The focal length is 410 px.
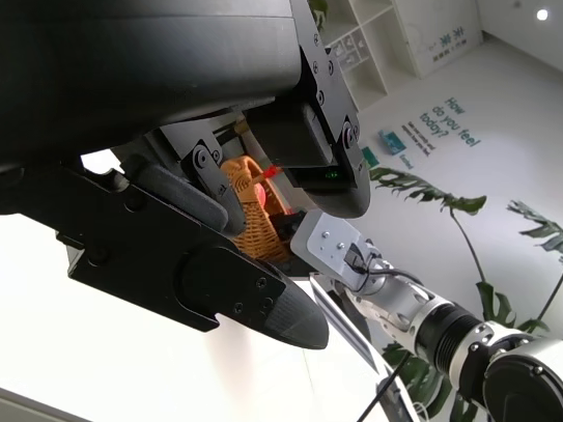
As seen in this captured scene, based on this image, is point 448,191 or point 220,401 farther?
point 448,191

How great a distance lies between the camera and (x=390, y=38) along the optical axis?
4145 mm

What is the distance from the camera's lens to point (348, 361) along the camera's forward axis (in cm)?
90.7

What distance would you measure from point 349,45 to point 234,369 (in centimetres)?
415.0

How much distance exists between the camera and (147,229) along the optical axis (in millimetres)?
93

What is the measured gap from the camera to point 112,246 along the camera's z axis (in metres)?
0.090

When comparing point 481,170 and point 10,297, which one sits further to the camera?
point 481,170

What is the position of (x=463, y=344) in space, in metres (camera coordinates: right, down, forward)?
(0.173, 0.127, 0.386)

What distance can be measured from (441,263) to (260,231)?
8.766 feet

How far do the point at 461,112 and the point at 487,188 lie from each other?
2.987 ft

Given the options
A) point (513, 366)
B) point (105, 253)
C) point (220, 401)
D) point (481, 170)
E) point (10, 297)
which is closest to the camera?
point (105, 253)

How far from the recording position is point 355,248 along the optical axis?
1.326 ft

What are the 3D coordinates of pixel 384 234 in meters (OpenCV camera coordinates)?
(0.823, 0.190, 3.273)

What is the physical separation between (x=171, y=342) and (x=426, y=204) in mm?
3119

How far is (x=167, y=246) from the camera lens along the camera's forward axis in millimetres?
96

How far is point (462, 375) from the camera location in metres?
0.382

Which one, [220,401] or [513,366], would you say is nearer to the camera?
[513,366]

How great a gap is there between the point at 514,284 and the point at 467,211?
826 mm

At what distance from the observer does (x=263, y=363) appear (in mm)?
523

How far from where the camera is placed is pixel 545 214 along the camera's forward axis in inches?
106.26

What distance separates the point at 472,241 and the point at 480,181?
531 millimetres

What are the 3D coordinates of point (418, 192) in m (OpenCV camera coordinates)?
(0.705, -0.097, 2.086)

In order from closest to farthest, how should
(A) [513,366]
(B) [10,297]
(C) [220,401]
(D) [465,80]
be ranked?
(B) [10,297] → (A) [513,366] → (C) [220,401] → (D) [465,80]
